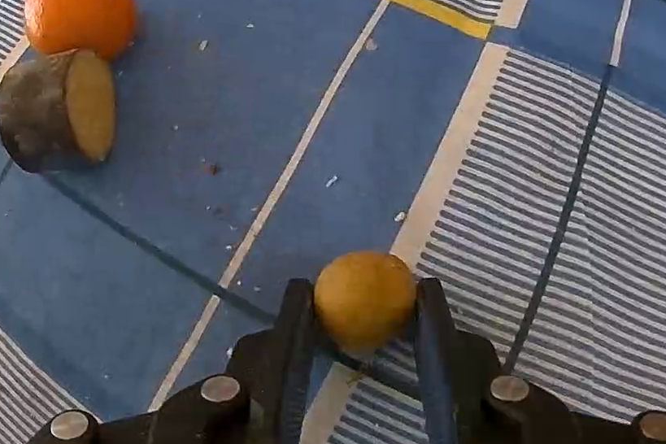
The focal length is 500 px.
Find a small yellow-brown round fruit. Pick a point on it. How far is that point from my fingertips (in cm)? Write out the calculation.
Where the fingertips would meet: pixel (367, 298), depth ~ 12.9 cm
Small yellow-brown round fruit: pixel (363, 298), depth ~ 10.7 cm
Forward = object depth - fingertip depth = 10.7 - 12.9 = -2.2 cm
Right of the fingertips ~ -0.1 cm
Down from the fingertips ~ -0.6 cm
Straight-line distance = sqrt(forward**2 + right**2 + down**2) = sqrt((-2.2)**2 + (-0.1)**2 + (-0.6)**2) = 2.3 cm
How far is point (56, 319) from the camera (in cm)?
12.5
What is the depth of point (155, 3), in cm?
17.0
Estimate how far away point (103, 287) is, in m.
0.129
